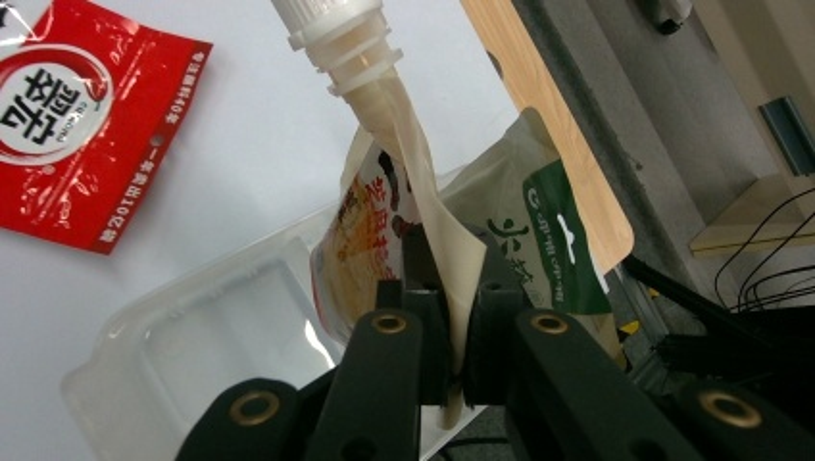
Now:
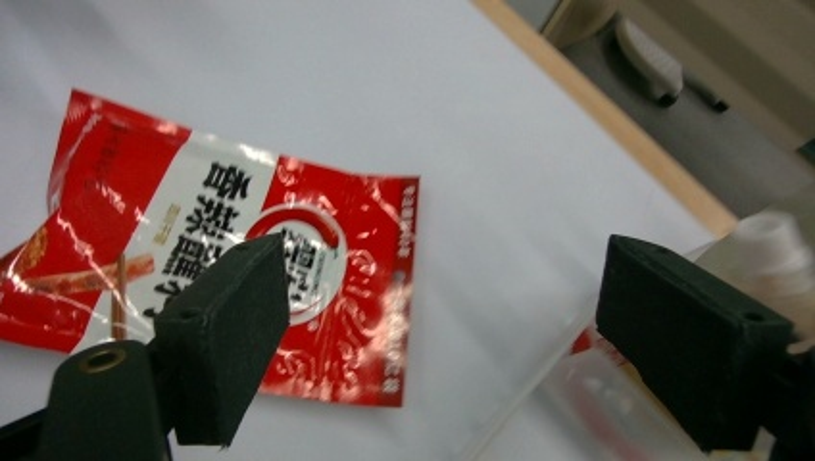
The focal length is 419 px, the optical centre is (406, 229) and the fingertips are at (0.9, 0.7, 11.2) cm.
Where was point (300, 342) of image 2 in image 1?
[28, 182]
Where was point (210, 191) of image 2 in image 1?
out of view
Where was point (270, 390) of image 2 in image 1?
out of view
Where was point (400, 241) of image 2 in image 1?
[173, 106]
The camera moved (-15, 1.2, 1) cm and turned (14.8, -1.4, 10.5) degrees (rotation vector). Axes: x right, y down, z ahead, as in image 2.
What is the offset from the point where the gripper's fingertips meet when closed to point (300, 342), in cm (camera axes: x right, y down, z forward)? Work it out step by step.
In image 1: (28, 182)
Lens distortion: small
Corrected for the turn = (28, 182) rotated by (-14.8, 1.4, -10.5) degrees = (44, 360)
Shift in x = 44 − 300 = -256 px
Pixels from centre = 44 − 406 = -362 px
Depth = (focal length × move right − pixels from centre × move ahead) ÷ shift = (419 × (-15) − (-362) × 1) ÷ (-256) = (-6285 − (-362)) ÷ (-256) = -5923 ÷ (-256) = 23.1 cm
Right of the camera = (x − centre x) × depth ÷ focal length = (300 − 406) × 23.1 ÷ 419 = -5.8 cm
Down from the camera = (y − centre y) × depth ÷ focal length = (342 − 229) × 23.1 ÷ 419 = 6.2 cm
Offset = (right, down, depth) − fingertips = (-5.8, 6.2, 23.1) − (0.9, 0.7, 11.2) = (-6.7, 5.5, 11.9) cm
Is that point where the fingertips would close? no
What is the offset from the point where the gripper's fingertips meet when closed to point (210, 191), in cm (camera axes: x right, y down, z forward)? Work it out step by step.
In image 1: out of view, so can't triangulate
Estimated depth ≈ 25.7 cm
Right of the camera = (x − centre x) × depth ÷ focal length = (210 − 406) × 25.7 ÷ 419 = -12.0 cm
Down from the camera = (y − centre y) × depth ÷ focal length = (191 − 229) × 25.7 ÷ 419 = -2.3 cm
Offset = (right, down, depth) − fingertips = (-12.0, -2.3, 25.7) − (0.9, 0.7, 11.2) = (-12.9, -3.0, 14.5) cm
Is that point where the fingertips would close? no
